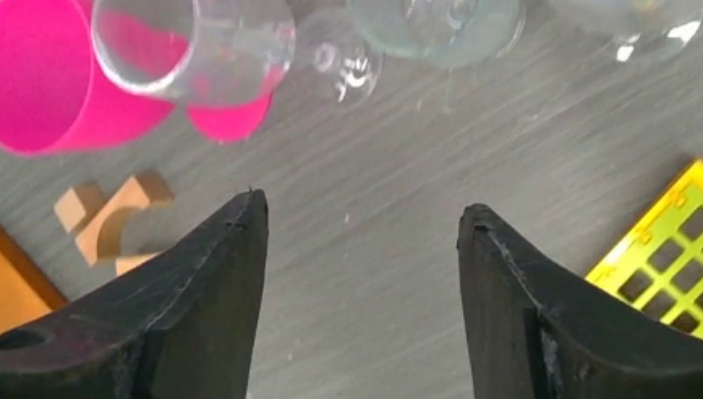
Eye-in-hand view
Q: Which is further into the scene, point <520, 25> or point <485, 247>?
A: point <520, 25>
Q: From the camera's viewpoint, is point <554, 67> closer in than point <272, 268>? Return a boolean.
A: true
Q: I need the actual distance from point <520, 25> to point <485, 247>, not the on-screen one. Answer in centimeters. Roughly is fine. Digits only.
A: 31
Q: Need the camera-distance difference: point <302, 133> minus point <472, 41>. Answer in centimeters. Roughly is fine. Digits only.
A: 14
